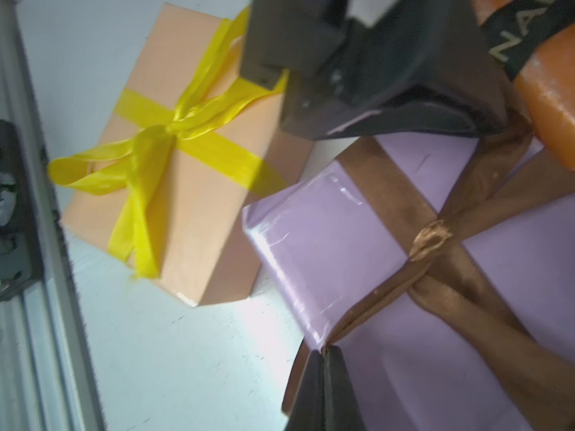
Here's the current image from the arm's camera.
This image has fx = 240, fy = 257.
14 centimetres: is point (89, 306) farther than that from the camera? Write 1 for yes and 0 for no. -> 1
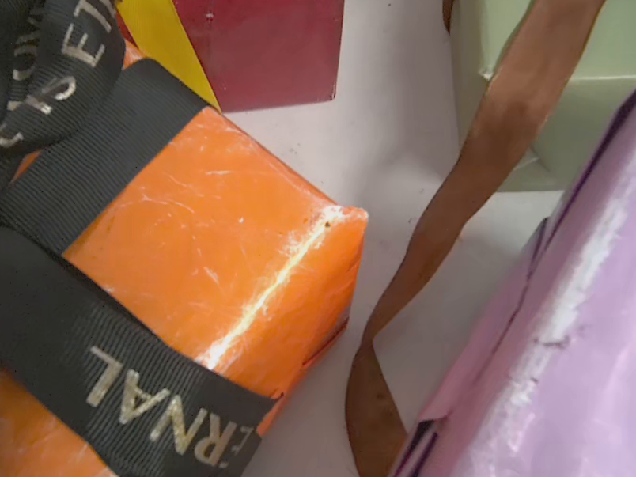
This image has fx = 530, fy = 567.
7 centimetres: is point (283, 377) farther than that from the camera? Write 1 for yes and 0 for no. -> 1
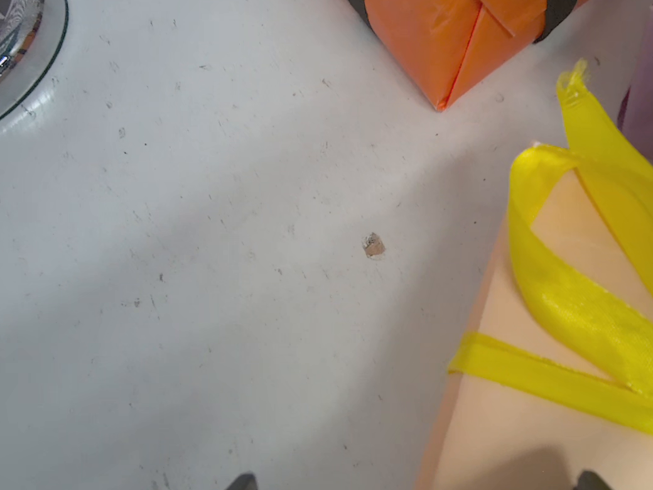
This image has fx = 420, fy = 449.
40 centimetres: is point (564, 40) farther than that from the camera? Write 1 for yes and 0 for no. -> 0
